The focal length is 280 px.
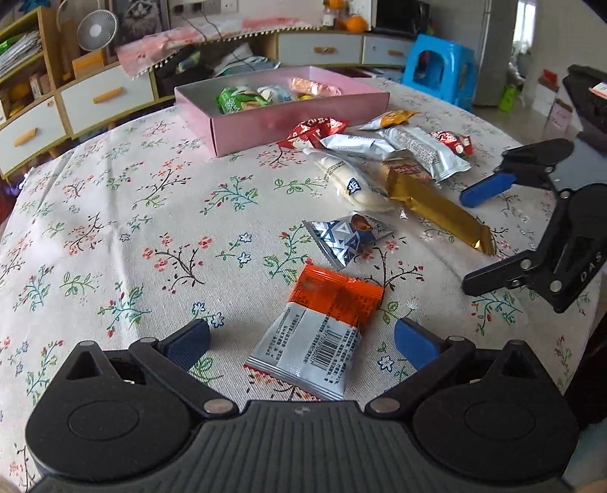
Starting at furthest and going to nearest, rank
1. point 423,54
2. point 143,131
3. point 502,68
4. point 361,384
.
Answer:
1. point 502,68
2. point 423,54
3. point 143,131
4. point 361,384

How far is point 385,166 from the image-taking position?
0.229 meters

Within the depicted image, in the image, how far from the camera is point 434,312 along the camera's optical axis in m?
0.151

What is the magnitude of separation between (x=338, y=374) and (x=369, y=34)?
1554 mm

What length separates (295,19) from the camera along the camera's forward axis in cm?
93.1

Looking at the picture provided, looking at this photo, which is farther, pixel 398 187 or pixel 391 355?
pixel 398 187

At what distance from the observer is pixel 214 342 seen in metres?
0.143

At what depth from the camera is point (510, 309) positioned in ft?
0.492

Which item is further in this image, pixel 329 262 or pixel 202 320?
pixel 329 262

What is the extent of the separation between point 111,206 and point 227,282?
0.159 meters

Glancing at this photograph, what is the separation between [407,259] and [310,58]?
50.13 inches

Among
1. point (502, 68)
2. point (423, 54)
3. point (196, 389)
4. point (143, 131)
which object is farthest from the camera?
point (502, 68)

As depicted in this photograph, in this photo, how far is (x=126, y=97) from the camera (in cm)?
78.6

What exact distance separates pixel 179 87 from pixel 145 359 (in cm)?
40.7

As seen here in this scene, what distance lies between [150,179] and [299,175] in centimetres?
14.9

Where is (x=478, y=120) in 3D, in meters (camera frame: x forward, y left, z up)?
(0.402, -0.329, 0.255)

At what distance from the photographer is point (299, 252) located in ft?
0.607

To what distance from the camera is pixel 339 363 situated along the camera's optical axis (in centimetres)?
12.4

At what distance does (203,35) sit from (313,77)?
0.743 meters

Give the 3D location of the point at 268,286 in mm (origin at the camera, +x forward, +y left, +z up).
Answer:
(167, 19, -17)

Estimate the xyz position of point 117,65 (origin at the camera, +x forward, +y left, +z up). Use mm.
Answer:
(675, 665, 695)

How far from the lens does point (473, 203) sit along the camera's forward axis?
0.218 meters

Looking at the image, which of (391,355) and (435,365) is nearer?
(435,365)
